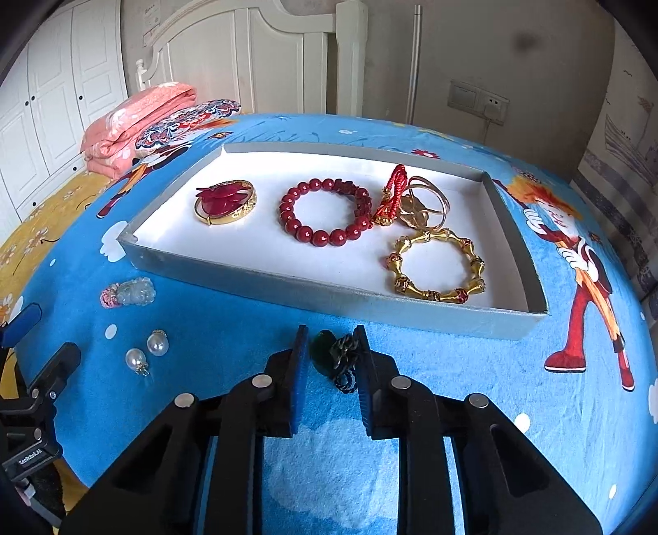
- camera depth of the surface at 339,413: 11 centimetres
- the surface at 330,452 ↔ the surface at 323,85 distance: 89 centimetres
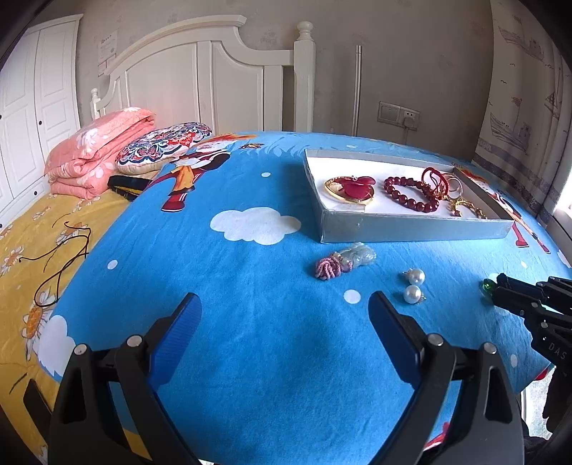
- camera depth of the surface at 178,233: 20 centimetres
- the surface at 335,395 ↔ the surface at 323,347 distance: 3 centimetres
